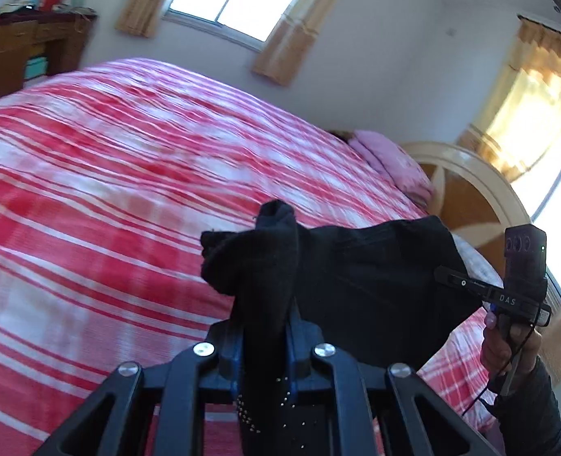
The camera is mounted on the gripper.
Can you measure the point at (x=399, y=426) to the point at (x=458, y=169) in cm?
172 cm
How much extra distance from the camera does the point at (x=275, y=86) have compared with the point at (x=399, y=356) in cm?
176 cm
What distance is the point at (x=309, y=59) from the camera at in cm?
183 cm
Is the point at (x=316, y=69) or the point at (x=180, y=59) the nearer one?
the point at (x=180, y=59)
